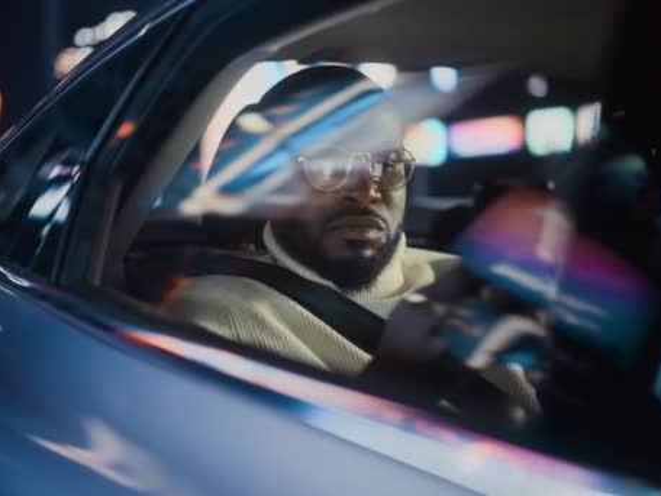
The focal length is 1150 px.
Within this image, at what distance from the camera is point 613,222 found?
129cm

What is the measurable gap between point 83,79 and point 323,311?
724mm

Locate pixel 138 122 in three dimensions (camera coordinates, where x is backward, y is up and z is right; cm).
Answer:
(-219, 24, -37)

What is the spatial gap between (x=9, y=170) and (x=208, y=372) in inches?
52.3

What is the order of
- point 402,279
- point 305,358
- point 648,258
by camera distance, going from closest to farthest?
point 648,258
point 305,358
point 402,279

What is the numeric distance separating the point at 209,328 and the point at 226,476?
1.74ft

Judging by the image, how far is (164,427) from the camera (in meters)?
1.57

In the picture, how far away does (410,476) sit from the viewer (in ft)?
3.94

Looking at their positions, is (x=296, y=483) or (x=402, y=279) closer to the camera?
(x=296, y=483)

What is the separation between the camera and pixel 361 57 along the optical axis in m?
3.03

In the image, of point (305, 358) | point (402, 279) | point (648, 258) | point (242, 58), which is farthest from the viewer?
point (402, 279)

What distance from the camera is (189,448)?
59.0 inches

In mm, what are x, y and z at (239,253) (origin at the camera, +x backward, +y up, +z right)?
(-2652, -12, -209)

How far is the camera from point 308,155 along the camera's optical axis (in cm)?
237

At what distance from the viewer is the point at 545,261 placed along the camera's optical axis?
1.46 meters

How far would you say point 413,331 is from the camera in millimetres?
1714

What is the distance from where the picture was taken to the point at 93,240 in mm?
2225

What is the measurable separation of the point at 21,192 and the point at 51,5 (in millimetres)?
12825

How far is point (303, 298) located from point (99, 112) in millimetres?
559

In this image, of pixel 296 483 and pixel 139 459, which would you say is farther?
pixel 139 459

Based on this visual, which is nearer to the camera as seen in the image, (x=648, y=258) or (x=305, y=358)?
(x=648, y=258)

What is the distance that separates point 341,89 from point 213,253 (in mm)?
457

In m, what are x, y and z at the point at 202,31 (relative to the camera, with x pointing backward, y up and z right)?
(-2.06, 0.39, -0.23)
